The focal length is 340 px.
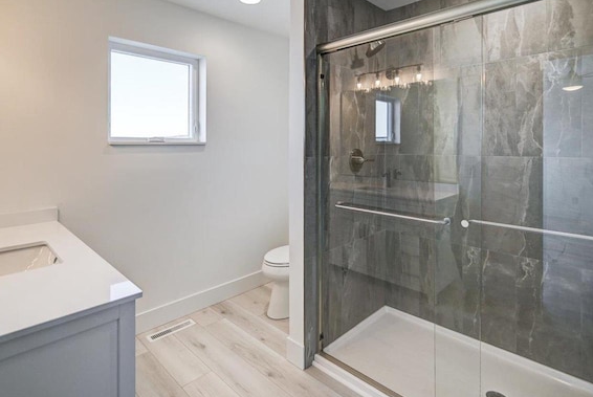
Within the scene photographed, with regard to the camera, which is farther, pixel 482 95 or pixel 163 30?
pixel 163 30

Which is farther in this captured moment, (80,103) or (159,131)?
(159,131)

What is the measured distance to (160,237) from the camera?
244cm

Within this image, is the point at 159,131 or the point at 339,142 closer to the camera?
the point at 339,142

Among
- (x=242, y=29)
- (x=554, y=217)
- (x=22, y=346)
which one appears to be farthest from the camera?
(x=242, y=29)

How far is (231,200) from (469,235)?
1780 millimetres

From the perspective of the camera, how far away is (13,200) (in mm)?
1786

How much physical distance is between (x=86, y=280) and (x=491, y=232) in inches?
79.8

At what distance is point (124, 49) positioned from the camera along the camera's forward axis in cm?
224

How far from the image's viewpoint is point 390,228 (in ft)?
7.52

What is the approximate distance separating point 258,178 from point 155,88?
1.10m

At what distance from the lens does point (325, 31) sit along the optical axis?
1.98 meters

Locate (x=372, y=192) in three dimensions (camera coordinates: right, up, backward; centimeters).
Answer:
(49, 4, -223)

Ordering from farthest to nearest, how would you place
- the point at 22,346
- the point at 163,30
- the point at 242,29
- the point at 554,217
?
the point at 242,29 > the point at 163,30 > the point at 554,217 > the point at 22,346

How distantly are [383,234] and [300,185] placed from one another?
73 cm

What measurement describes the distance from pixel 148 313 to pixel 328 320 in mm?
1266

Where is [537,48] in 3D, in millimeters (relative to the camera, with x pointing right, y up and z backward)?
(1275, 791, -1871)

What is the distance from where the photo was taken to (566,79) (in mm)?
1772

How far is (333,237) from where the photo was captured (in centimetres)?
210

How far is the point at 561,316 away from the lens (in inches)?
72.9

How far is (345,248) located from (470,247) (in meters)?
0.71

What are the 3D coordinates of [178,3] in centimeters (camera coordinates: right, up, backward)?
(-82, 135, -237)

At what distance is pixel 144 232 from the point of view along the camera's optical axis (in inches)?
92.4
